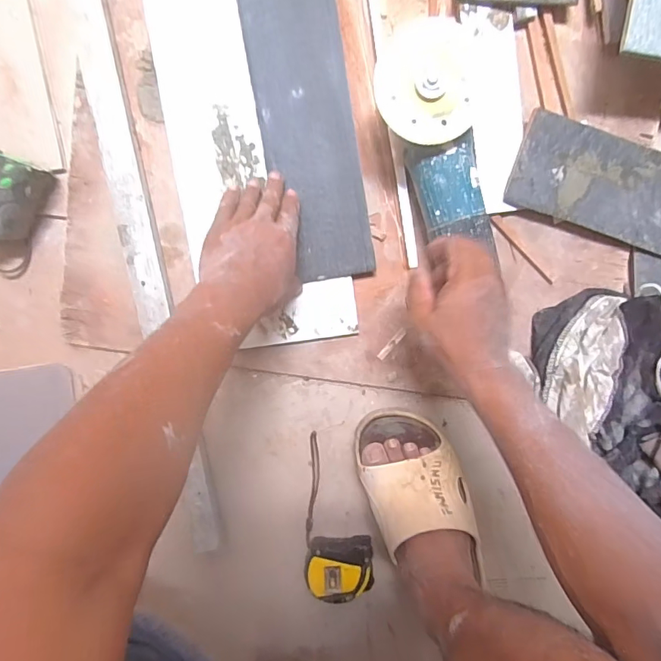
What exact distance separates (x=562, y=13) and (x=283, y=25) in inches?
11.36

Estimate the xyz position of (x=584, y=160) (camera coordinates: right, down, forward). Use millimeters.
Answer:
(266, -175, 490)

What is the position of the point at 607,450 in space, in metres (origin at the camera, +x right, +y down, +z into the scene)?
(0.309, 0.135, 0.495)

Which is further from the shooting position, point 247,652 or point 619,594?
point 247,652

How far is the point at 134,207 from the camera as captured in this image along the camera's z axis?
501 mm

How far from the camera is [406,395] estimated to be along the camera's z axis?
0.529 m

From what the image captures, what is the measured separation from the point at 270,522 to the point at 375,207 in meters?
0.386

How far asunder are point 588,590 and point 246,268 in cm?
34.9

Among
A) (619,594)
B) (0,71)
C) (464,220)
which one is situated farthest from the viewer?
(0,71)

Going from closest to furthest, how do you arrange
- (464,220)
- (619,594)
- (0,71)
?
(619,594)
(464,220)
(0,71)

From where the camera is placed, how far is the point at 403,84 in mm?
433

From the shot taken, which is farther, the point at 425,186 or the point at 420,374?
the point at 420,374

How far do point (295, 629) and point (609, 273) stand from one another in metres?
0.566

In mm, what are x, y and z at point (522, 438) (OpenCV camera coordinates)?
(144, 82, 337)

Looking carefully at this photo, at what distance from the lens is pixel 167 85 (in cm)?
50.4

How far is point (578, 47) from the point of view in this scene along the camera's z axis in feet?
1.642

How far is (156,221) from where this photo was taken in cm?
52.1

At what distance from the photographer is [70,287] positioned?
0.523 metres

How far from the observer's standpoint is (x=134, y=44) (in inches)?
20.15

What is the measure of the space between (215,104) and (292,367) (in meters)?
0.282

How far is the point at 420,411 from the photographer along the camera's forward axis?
20.74 inches

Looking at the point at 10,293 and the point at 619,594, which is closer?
the point at 619,594

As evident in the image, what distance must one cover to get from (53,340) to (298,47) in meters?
0.403
